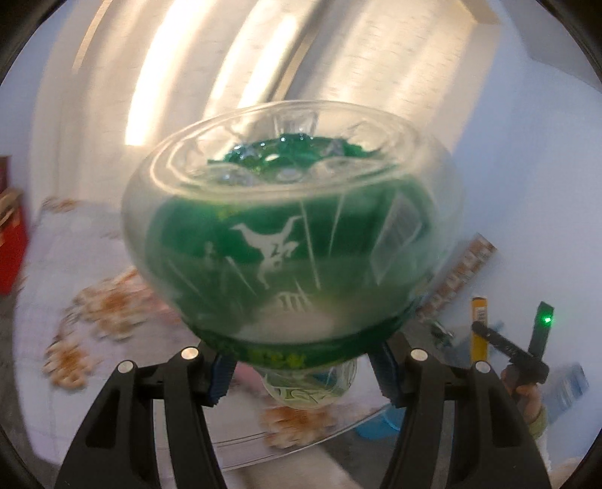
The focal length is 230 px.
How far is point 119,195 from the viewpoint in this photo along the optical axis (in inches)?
33.36

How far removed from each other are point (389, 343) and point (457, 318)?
5.548ft

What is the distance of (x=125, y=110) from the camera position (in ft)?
2.08

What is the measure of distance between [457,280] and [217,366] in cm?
157.9

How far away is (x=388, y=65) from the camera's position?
0.88 meters

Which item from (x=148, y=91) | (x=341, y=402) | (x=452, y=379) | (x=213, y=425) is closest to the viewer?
(x=452, y=379)

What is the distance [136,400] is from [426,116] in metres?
1.68

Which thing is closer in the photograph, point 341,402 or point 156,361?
point 156,361

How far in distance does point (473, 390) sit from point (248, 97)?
1123 millimetres

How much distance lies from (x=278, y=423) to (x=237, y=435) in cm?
5.8

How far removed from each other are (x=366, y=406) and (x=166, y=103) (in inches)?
46.35

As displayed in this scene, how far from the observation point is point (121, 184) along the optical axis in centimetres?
82.5

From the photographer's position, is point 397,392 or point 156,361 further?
point 156,361

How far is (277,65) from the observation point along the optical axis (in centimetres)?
77.4

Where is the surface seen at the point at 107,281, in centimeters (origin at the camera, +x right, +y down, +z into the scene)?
(-32.7, 5.2, 28.5)

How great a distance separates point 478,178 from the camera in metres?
1.22

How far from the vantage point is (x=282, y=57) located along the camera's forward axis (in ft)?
2.43

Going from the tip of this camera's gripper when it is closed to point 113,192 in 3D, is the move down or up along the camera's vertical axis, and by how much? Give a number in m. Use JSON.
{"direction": "up", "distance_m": 0.323}

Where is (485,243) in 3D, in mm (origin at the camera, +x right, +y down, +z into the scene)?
(1149, -46, 1106)

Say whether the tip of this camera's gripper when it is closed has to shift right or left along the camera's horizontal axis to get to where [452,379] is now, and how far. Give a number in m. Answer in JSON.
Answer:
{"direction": "right", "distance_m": 0.053}

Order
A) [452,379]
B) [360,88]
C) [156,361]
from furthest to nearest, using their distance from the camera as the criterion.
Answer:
[360,88] > [156,361] > [452,379]

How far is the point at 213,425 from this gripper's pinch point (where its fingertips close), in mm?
218

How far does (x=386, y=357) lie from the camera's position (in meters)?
0.08

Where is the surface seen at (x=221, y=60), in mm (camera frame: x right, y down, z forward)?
(-334, -795, 674)

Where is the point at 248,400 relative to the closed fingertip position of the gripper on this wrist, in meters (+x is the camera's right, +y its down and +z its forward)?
(-0.069, 0.163, 0.125)

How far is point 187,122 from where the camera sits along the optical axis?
2.633ft

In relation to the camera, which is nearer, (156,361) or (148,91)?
(156,361)
